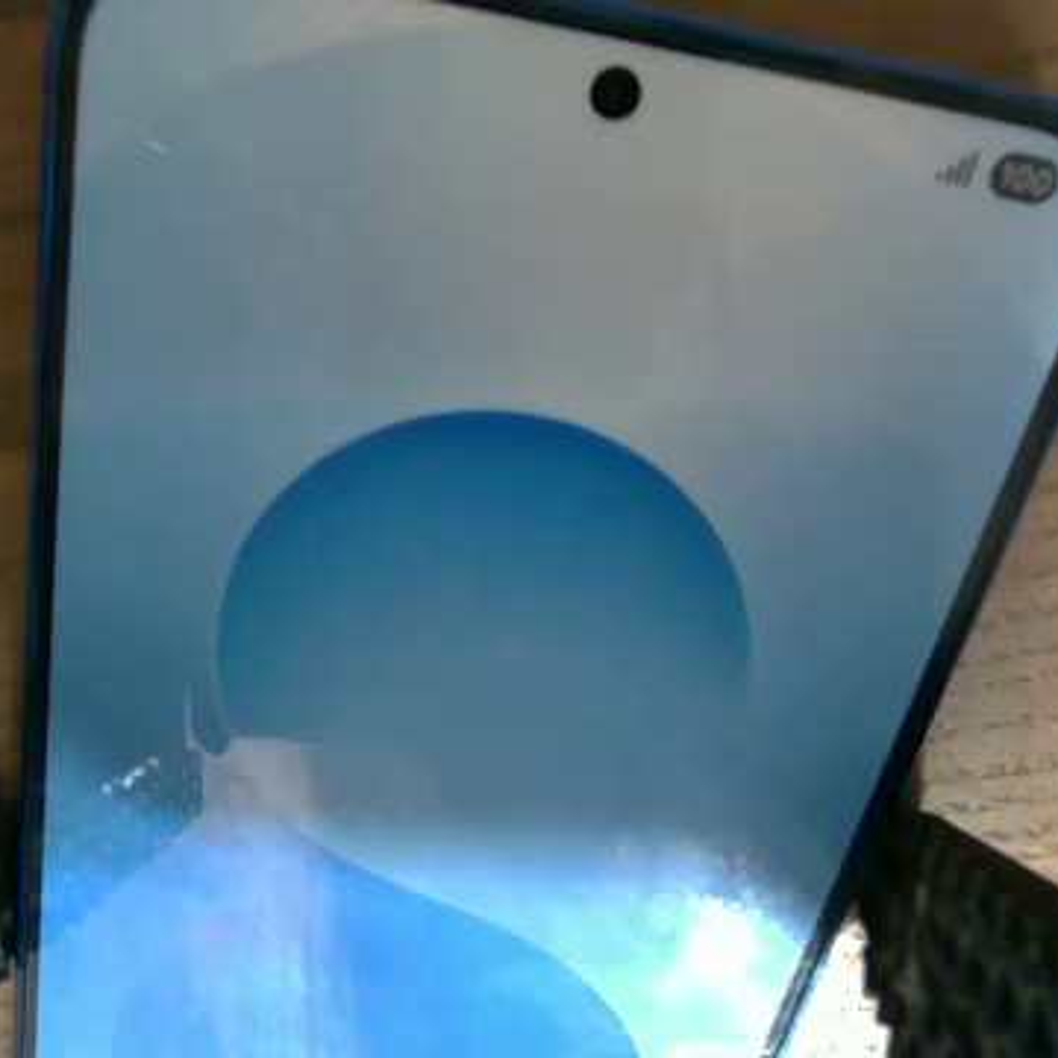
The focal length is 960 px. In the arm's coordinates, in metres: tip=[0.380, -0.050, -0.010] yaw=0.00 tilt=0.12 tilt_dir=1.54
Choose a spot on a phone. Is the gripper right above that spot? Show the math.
Phone: at (574, 307)
Where the gripper would land: (439, 867)
Offset right in the picture: about 0.009 m
Offset up in the picture: about 0.056 m
Picture right, in the arm's axes = (cos(yaw), sin(yaw)) = (cos(0.00), sin(0.00)) = (1.000, 0.000)
Picture up, in the arm's axes = (-sin(yaw), cos(yaw)) = (0.000, 1.000)
Move = offset right * picture right + offset up * picture up = 0.009 * (1.000, 0.000) + 0.056 * (0.000, 1.000) = (0.009, 0.056) m
Target = tip + move = (0.380, -0.050) + (0.009, 0.056) = (0.389, 0.006) m
Length of the move = sqrt(0.009^2 + 0.056^2) = 0.057 m
Lined up (within 0.02 m)? 0.057 >= 0.02, so no
